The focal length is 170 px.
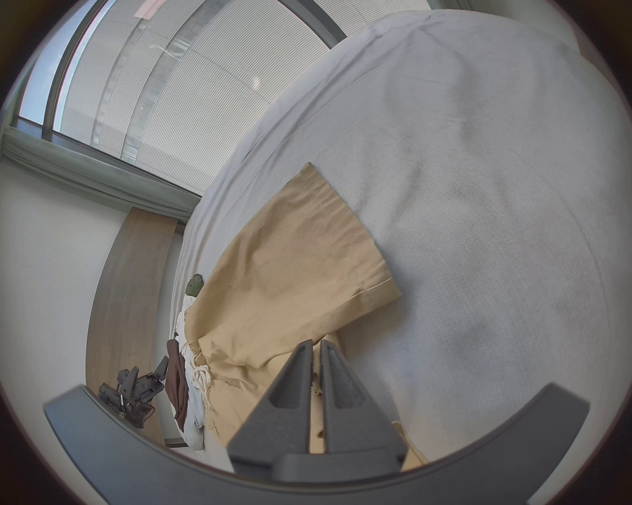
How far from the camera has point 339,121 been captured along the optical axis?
234 mm

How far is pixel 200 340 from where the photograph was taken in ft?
0.866

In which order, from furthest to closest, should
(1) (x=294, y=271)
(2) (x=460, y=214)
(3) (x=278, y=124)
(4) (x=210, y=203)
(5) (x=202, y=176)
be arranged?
(5) (x=202, y=176) > (4) (x=210, y=203) > (3) (x=278, y=124) > (1) (x=294, y=271) > (2) (x=460, y=214)

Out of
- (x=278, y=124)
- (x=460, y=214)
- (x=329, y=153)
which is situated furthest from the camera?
(x=278, y=124)

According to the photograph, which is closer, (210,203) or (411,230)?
(411,230)

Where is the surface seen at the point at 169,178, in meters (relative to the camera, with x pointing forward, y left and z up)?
(0.947, 1.067, 0.551)

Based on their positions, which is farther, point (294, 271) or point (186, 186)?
point (186, 186)

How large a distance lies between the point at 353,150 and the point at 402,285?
0.175 metres

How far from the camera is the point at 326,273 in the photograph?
160 mm

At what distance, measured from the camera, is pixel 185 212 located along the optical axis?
3.539ft

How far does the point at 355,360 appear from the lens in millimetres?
125

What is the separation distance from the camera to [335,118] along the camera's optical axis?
0.244 metres

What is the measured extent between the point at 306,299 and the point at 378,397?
0.105 metres

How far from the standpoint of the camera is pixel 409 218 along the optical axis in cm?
12.8

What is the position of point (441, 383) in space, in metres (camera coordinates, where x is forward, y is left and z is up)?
(0.079, -0.084, -0.086)

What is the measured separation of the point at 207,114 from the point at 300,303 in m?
1.235

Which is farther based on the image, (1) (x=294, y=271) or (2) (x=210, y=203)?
(2) (x=210, y=203)

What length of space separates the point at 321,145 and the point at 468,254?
248mm

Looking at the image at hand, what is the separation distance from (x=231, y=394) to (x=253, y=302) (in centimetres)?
17.8

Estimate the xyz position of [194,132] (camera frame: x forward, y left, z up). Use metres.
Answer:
(0.792, 0.765, 0.763)

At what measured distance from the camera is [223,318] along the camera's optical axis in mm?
269

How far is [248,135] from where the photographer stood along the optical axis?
70.8 centimetres

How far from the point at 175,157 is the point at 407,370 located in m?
1.473
